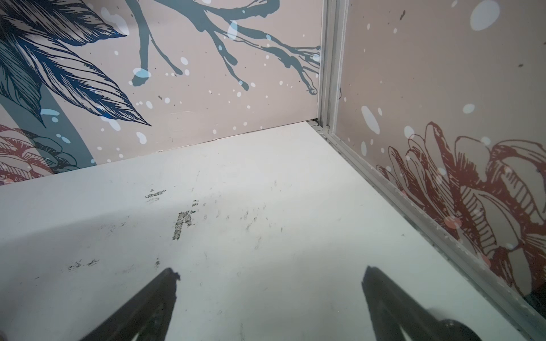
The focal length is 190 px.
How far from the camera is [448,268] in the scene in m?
0.195

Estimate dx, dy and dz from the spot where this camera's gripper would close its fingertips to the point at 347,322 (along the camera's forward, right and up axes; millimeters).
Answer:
(74, 67, -77)

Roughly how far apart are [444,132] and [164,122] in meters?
0.514

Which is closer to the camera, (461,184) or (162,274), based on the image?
(162,274)

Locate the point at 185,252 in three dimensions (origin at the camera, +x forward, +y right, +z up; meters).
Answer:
(0.233, -0.105, -0.097)

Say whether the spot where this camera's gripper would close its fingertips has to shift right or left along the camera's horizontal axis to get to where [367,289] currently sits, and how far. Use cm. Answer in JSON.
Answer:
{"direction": "right", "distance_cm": 4.6}

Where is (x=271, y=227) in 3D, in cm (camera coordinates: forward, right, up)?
(25.0, -0.1, -7.4)

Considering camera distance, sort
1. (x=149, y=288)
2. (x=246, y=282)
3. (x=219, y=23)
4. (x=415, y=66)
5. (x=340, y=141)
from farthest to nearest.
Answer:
(x=340, y=141) → (x=219, y=23) → (x=415, y=66) → (x=246, y=282) → (x=149, y=288)

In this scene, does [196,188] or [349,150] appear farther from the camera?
[349,150]

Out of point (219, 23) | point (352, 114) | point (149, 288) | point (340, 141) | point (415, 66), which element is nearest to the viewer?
point (149, 288)

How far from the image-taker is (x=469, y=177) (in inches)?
9.11

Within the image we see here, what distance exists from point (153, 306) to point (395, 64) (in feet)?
1.244

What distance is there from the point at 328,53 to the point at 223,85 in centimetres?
24.7

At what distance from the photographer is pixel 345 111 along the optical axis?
455mm

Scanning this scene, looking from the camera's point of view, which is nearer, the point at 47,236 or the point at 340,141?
the point at 47,236

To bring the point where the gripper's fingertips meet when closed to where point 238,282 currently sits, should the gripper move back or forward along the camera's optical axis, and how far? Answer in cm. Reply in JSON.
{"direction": "forward", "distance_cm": 10.7}

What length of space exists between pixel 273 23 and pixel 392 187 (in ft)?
1.263

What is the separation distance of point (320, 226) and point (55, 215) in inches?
16.03

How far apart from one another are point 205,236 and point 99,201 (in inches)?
8.56

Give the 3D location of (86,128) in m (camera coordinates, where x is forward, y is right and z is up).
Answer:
(0.409, -0.398, 0.079)

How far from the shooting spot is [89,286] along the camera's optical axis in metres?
0.211

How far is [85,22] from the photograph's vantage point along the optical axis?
1.093 ft

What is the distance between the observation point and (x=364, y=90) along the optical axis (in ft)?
1.227

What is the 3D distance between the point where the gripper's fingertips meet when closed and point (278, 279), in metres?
0.122

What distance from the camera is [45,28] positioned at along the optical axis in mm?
325

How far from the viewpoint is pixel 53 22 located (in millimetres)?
324

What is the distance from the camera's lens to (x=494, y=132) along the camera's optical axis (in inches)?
7.84
